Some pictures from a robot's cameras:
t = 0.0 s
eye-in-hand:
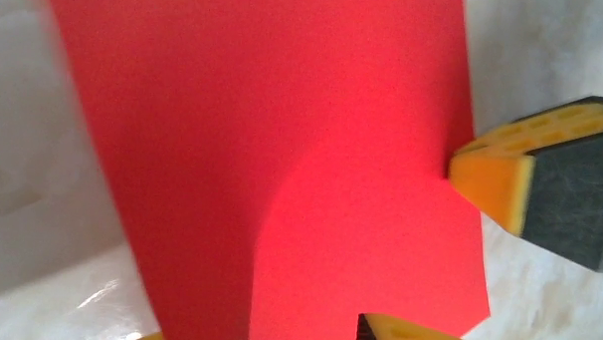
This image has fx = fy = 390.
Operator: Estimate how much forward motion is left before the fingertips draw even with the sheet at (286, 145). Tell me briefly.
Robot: Something like 5.9 cm.
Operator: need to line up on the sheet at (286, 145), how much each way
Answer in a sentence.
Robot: You'd go 0.6 cm left and 2.6 cm up.
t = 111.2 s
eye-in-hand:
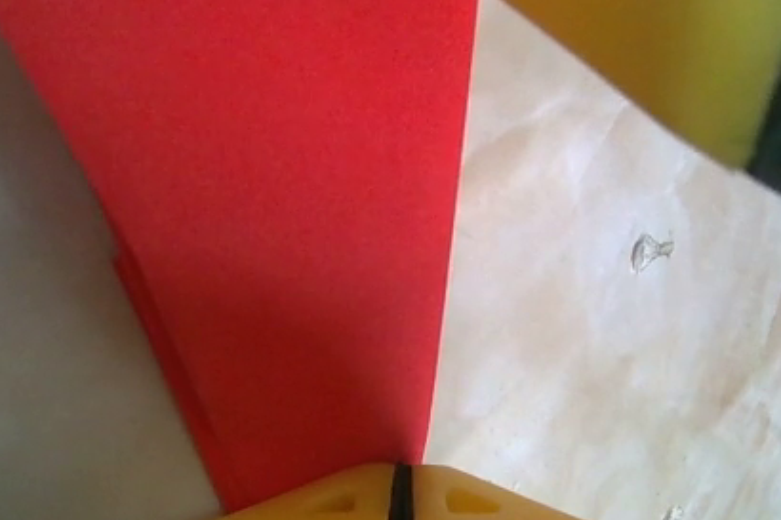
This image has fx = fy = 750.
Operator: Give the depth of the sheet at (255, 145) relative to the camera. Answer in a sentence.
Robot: It's about 6.9 cm away.
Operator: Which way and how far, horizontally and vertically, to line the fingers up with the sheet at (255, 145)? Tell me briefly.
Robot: About 1.3 cm left and 4.8 cm up.
